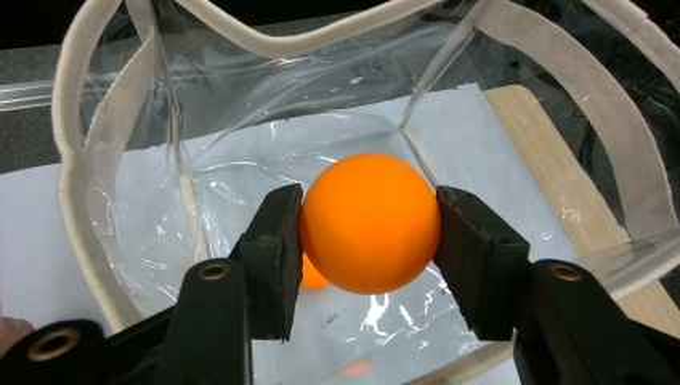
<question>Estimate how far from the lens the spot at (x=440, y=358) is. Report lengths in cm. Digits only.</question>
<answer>30</answer>
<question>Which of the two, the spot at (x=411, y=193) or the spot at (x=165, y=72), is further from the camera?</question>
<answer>spot at (x=165, y=72)</answer>
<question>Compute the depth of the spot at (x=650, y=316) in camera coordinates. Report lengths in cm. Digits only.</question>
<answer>37</answer>
